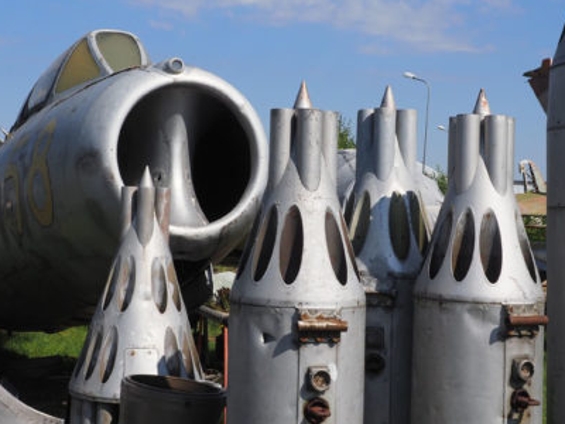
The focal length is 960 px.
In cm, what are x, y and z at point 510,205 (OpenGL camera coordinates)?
(117, 3, -497)

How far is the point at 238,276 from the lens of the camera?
476 cm

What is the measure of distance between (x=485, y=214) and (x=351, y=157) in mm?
8989

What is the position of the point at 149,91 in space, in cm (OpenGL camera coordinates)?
(-107, 97, -763)

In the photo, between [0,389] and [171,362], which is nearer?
[171,362]

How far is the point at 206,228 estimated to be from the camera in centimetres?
766

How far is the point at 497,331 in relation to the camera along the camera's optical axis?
4720mm

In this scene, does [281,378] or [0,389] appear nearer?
[281,378]

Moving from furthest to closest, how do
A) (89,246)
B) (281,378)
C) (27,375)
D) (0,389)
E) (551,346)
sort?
(27,375) → (89,246) → (0,389) → (551,346) → (281,378)

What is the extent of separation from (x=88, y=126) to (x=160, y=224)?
2.05 meters

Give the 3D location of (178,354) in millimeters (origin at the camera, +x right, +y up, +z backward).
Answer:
(-617, -840, -5730)

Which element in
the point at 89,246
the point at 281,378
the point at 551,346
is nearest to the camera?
the point at 281,378

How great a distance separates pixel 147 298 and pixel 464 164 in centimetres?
205

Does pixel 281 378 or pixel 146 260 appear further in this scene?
pixel 146 260

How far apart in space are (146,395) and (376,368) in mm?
1232

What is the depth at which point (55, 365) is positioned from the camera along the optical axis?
469 inches

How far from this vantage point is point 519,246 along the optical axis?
4905 millimetres

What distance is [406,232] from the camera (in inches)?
213

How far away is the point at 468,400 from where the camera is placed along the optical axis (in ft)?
15.6

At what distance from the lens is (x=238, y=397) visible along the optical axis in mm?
4615

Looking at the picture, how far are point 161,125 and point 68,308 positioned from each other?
9.61 feet

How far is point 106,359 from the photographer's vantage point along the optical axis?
556 cm

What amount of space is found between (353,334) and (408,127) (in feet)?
5.19
